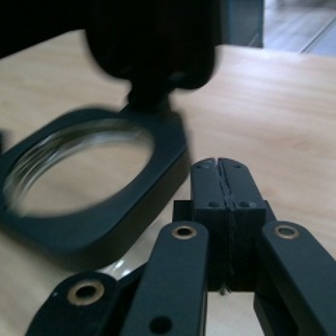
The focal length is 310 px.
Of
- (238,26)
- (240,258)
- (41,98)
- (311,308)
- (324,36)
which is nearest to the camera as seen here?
(311,308)

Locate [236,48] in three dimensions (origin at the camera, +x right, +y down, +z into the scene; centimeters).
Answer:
(9.4, -16.5, 41.2)

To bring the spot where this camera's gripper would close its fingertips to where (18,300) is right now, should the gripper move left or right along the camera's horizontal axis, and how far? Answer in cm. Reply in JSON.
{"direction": "left", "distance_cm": 9.9}

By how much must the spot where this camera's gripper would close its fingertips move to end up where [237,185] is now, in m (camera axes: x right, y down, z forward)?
(0.003, -0.001, -0.021)

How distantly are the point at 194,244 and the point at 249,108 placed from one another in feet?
0.80

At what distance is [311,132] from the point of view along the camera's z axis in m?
0.24

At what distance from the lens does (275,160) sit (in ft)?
0.74

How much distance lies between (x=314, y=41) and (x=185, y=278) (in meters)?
2.41

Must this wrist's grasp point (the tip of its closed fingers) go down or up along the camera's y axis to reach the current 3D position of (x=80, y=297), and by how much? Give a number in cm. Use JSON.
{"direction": "down", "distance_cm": 1.8}

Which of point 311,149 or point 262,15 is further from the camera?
point 262,15

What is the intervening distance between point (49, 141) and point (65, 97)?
22.8cm

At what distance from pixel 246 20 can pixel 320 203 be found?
5.631 ft

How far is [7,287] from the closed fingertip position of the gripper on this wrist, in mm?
143

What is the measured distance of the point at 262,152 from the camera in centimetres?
23.5

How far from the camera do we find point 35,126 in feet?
1.07

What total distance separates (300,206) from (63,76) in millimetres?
360

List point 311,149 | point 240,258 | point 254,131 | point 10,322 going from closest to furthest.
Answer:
point 240,258 < point 10,322 < point 311,149 < point 254,131

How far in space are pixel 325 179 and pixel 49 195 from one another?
20.1cm

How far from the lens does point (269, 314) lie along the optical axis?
0.222ft

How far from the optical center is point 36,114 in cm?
34.8

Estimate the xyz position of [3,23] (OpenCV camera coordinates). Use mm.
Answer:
(-481, -427, 932)

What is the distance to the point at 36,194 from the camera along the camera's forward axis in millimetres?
242

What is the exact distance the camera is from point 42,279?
0.18 meters

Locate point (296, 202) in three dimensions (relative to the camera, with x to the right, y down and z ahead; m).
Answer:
(0.083, 0.022, 0.191)

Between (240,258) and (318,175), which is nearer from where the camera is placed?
(240,258)

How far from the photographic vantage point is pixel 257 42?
1858 millimetres
